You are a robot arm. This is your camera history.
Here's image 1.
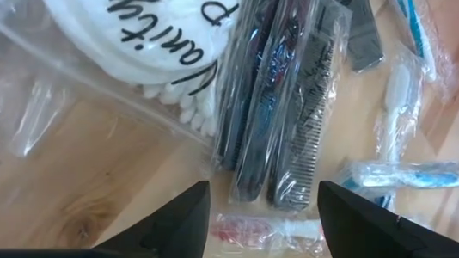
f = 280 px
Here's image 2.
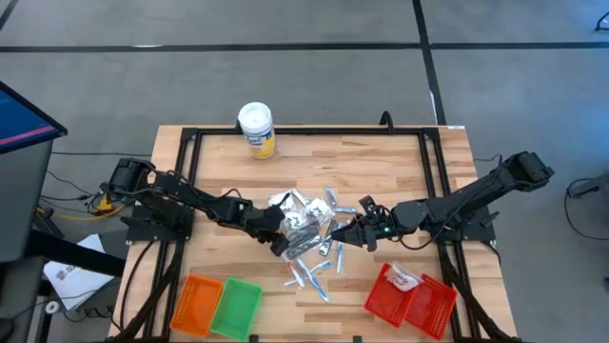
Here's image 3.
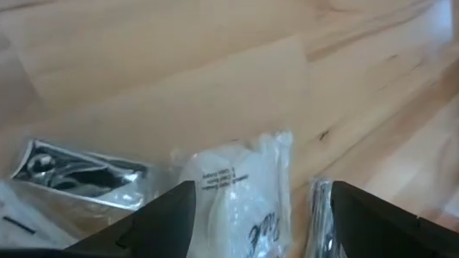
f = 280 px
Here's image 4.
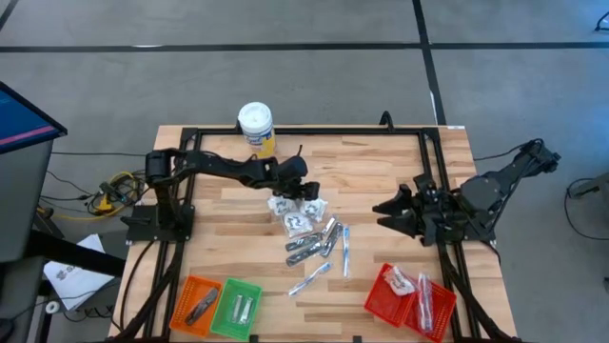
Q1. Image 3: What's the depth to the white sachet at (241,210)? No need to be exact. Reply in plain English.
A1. It's 5 inches away.

